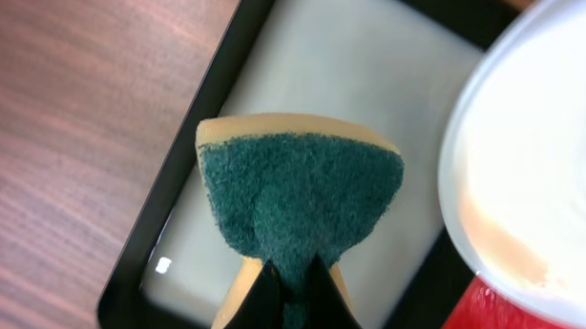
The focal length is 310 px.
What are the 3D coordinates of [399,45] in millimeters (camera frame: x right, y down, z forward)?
(68, -76, 195)

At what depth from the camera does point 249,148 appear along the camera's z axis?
0.08 m

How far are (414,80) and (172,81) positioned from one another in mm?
156

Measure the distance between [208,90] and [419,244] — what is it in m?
0.17

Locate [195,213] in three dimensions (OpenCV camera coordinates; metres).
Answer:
(-0.066, 0.033, 0.209)

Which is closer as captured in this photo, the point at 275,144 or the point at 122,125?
the point at 275,144

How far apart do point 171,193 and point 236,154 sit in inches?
4.91

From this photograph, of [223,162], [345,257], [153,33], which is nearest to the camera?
[223,162]

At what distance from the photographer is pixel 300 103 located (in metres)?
0.20

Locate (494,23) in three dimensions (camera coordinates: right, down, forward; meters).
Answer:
(0.114, -0.080, 0.172)

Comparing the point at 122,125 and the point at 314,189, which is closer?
the point at 314,189

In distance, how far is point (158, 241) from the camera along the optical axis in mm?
211

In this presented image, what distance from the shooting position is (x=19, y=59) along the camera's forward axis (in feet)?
0.64

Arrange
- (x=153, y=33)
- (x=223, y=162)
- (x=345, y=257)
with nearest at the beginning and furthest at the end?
(x=223, y=162)
(x=153, y=33)
(x=345, y=257)

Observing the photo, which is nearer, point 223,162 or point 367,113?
point 223,162

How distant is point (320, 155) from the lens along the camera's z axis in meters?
0.09

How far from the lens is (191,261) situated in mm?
214

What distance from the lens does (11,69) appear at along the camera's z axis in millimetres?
197

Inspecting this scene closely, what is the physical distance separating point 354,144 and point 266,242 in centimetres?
3.7

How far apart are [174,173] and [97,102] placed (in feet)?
0.25

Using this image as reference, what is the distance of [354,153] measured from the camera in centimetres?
8.8

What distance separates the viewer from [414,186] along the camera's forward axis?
0.685ft

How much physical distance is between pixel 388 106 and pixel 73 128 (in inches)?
8.10
